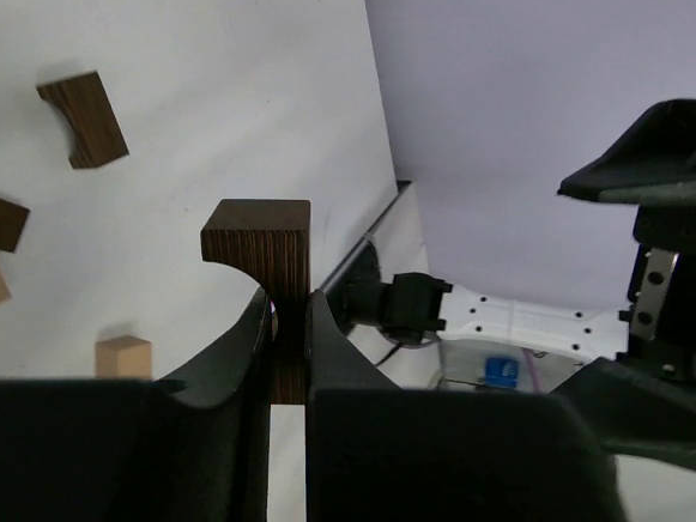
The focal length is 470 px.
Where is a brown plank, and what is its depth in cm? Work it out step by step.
Pixel: (79, 97)
Edges: (67, 80), (101, 165)
Size in the image = √((101 - 67)² + (165 - 80)²) = 92 px
Actual size ≈ 5.7 cm
Distance from the camera = focal length × actual size / size in the image = 470 × 5.7 / 92 = 29.1 cm
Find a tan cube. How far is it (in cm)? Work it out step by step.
Pixel: (125, 357)
Edges: (96, 357), (151, 357)
Size in the image = 151 - 96 = 55 px
Actual size ≈ 4.0 cm
Distance from the camera = focal length × actual size / size in the image = 470 × 4.0 / 55 = 34.2 cm
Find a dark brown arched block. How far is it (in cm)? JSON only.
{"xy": [260, 237], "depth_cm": 12.0}
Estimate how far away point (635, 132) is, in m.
0.161
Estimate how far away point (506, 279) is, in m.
0.867
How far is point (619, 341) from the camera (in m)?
0.483
